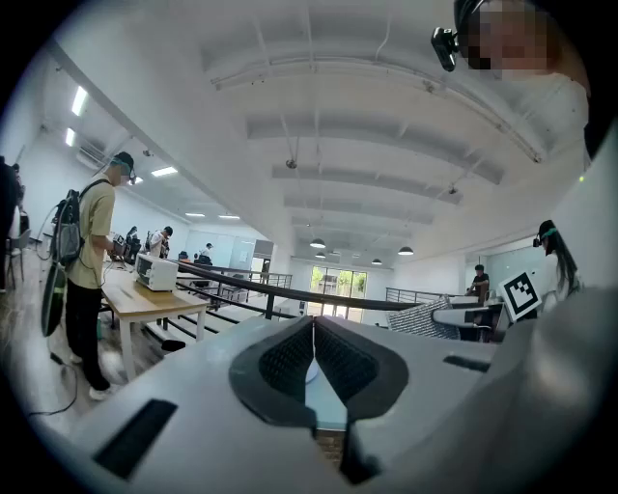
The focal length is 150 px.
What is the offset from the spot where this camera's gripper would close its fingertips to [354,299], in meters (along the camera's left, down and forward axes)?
(-0.385, 0.419, 1.106)

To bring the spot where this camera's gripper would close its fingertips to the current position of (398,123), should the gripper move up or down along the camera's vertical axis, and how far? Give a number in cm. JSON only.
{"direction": "up", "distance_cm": 224.5}

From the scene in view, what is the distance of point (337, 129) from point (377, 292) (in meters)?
6.639

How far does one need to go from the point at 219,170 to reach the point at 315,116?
1871 millimetres

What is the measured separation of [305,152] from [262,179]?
1.301 metres

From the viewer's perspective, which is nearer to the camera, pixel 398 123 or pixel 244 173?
pixel 398 123

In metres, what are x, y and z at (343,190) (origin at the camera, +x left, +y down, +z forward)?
(-0.979, -1.654, 4.123)

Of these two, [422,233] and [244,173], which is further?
[422,233]

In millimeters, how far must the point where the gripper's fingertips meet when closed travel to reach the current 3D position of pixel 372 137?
3183

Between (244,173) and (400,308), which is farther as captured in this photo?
(244,173)

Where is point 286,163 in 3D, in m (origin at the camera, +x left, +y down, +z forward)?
(0.408, -1.416, 2.287)

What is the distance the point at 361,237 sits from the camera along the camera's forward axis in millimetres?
6434

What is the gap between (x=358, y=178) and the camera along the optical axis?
3485mm

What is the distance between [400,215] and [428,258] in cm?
250.9

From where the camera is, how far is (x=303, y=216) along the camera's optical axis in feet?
19.270

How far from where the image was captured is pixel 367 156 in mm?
2792

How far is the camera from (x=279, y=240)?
17.787 ft

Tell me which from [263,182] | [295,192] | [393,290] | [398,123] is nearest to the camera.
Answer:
[398,123]

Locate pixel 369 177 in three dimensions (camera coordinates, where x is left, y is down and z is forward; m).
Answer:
(-1.533, -1.799, 3.438)

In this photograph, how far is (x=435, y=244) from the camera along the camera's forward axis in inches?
192.64

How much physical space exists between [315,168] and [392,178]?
6.636 feet

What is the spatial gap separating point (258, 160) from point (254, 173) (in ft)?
1.134

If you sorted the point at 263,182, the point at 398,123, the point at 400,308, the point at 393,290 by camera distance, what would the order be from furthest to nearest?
the point at 393,290, the point at 263,182, the point at 398,123, the point at 400,308

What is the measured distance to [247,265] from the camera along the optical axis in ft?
16.828

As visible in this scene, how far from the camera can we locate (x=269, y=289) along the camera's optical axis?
4.134ft

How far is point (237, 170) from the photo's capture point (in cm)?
248.9

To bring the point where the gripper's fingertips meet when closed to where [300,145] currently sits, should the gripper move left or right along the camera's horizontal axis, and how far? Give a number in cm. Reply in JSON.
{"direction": "left", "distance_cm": 20.7}
